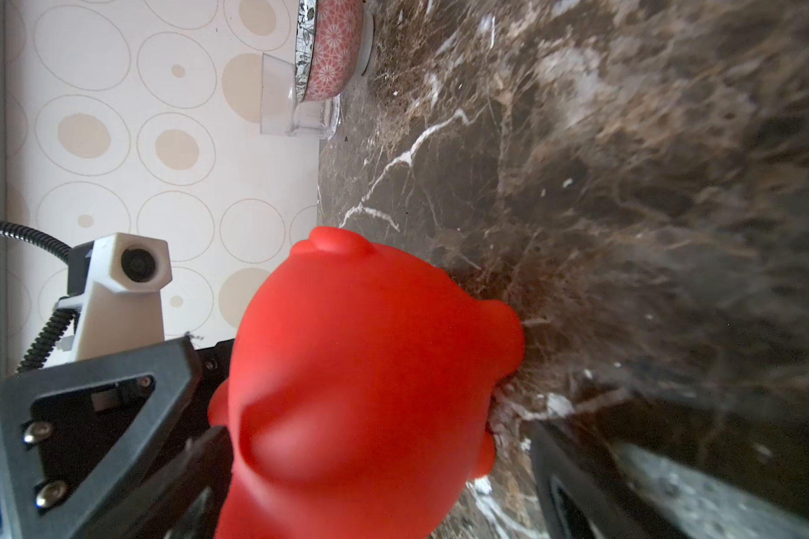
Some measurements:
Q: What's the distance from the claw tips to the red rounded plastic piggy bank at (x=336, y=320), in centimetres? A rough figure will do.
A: 4cm.
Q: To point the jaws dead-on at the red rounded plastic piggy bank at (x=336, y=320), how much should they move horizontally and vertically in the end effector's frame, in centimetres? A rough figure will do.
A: Left: 1cm, up: 3cm.
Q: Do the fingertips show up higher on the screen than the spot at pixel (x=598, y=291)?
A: No.
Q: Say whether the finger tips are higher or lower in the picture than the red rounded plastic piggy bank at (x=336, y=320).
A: Lower.
